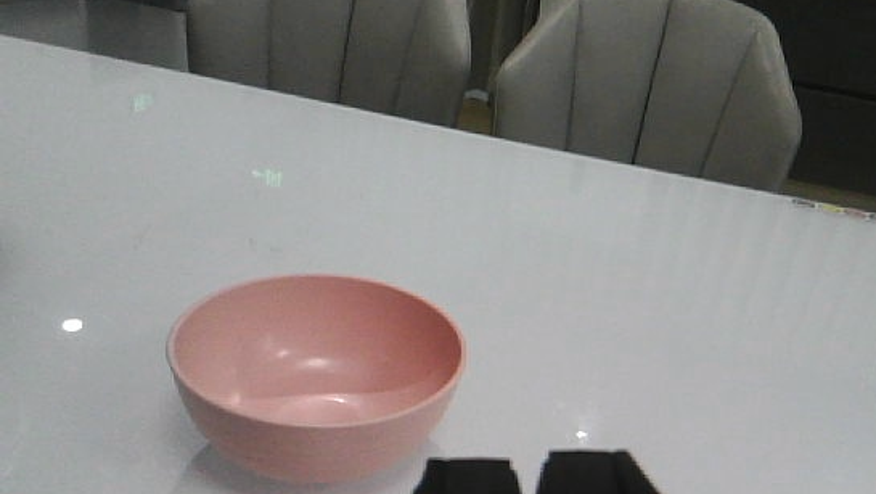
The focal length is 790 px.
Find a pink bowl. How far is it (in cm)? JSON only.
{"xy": [315, 378], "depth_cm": 41.0}
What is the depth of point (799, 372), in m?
0.54
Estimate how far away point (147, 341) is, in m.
0.45
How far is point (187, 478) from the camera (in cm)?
35.9
